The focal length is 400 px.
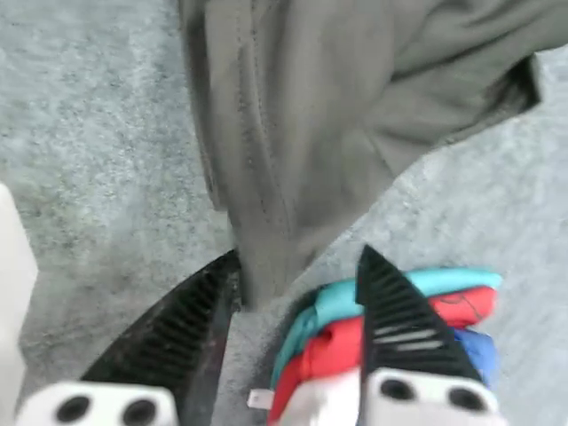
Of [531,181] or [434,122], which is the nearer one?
[434,122]

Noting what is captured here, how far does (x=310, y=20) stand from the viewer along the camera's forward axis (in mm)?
166

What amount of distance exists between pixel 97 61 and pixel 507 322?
0.354 metres

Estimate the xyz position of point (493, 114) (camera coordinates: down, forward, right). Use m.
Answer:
(-0.051, 0.221, 0.117)

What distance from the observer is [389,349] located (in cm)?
8.9

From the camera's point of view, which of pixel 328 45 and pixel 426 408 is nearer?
pixel 426 408

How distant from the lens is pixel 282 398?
0.239 m

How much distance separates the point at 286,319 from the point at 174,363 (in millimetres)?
166

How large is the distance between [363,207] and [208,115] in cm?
9.9

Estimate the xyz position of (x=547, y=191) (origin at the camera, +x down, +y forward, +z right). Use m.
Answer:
(-0.011, 0.277, 0.184)

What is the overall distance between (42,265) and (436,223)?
0.713 feet

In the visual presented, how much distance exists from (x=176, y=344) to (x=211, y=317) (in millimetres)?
12

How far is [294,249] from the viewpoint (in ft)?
0.707

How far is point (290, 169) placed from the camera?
0.194 meters

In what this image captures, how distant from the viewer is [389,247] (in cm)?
24.8

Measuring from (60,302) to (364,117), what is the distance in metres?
0.170

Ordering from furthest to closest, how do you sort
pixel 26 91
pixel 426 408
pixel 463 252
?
1. pixel 463 252
2. pixel 26 91
3. pixel 426 408

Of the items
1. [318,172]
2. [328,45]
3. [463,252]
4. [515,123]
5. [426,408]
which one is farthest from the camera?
[463,252]

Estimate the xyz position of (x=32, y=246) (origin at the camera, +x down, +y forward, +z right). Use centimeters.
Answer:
(1.7, 17.4, -10.6)

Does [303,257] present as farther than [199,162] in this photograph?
Yes

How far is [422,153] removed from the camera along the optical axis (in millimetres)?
222

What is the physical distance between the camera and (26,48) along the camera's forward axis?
0.144m

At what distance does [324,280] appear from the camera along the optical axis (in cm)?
24.3
